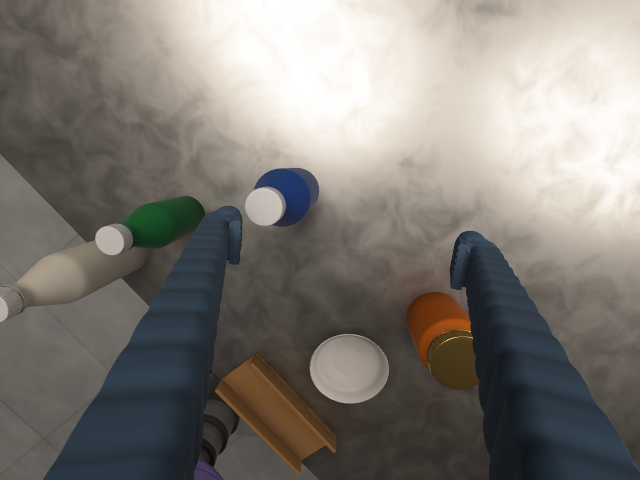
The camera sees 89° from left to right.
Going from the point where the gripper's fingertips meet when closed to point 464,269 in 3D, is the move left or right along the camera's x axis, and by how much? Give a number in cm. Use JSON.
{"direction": "right", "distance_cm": 9.0}

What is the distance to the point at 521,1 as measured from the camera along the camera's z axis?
42.2 centimetres

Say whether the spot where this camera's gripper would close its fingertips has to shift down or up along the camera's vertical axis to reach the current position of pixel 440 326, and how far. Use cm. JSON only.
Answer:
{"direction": "down", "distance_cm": 11.1}

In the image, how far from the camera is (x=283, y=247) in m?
0.521

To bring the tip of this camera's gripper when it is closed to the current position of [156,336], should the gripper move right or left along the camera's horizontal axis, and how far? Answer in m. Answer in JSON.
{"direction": "left", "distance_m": 0.072}

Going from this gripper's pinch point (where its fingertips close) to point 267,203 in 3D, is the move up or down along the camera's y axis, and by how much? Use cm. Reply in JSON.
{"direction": "up", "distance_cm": 3.5}

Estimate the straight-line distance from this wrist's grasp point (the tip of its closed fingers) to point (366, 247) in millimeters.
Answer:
216

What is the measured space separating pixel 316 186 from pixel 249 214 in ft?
0.599

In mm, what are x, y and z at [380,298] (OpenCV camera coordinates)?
(99, 96, 531)

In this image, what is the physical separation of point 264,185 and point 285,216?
3.7cm

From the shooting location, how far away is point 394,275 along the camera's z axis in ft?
1.706

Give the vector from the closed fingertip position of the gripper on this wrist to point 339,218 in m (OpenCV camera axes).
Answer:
(0.007, -0.036, 0.202)

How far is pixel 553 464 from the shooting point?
65 mm

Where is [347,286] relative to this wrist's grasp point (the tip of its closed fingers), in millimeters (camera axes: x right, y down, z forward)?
(21, 73, 227)

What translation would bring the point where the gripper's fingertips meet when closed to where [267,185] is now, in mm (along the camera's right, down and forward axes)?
(-76, -57, 18)

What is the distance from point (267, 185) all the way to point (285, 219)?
0.040 meters

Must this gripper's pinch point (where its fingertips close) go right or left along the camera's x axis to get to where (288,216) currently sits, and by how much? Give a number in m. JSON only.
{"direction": "left", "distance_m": 0.056}

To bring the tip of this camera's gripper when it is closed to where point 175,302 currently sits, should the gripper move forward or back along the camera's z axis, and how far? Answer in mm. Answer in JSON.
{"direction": "back", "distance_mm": 185}

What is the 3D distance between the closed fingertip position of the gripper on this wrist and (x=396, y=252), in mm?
231

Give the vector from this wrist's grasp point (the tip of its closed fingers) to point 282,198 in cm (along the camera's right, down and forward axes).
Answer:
(-5.7, -4.0, -1.3)
